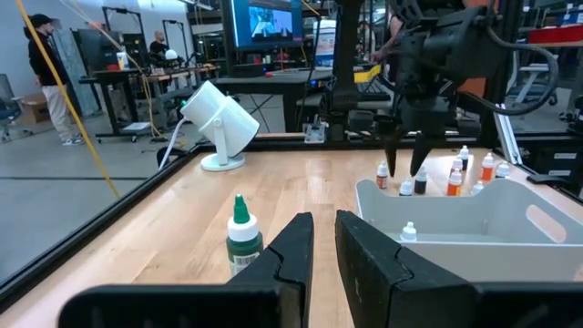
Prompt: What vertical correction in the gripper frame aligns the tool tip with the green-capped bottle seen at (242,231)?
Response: Down: 3in.

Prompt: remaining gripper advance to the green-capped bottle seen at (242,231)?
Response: About 5in.

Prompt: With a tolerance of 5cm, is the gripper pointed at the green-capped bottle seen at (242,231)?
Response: No.

